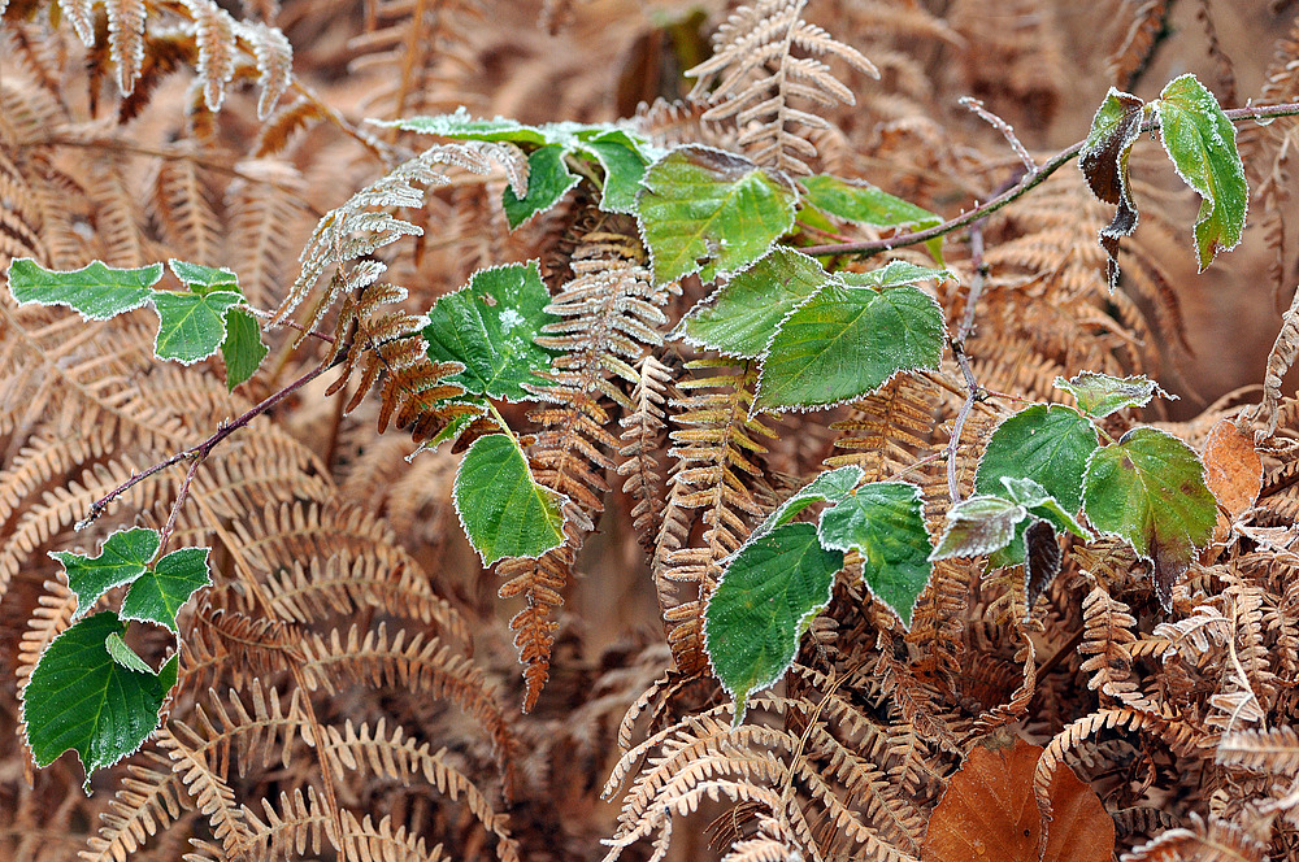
Along its longest axis, the veined green leaf seen at (x=767, y=609) measures 0.059 m.
The actual distance between the veined green leaf seen at (x=767, y=609) and the brown dead leaf seen at (x=1232, y=471) is close to 0.161 m.
